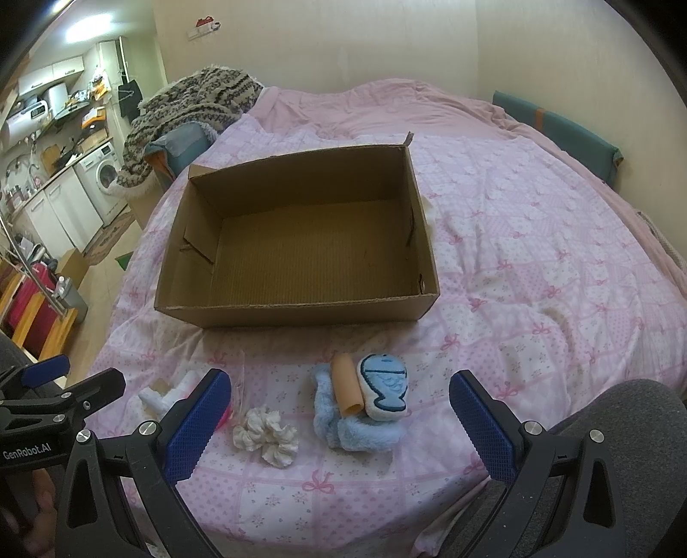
> Which one is farther, camera-wise: the spot at (228,323) or the spot at (253,268)?
The spot at (253,268)
> The spot at (384,238) — depth?
339 mm
> When you look at this photo, can you tell me which of the two, the spot at (200,141) or the spot at (474,306), is positioned farther away from the camera that took it?
The spot at (200,141)
> Work out whether the spot at (159,484) or the spot at (214,414) is the more distant one.
The spot at (214,414)
> How far off is the spot at (228,323) from the spot at (214,414)?
210 mm
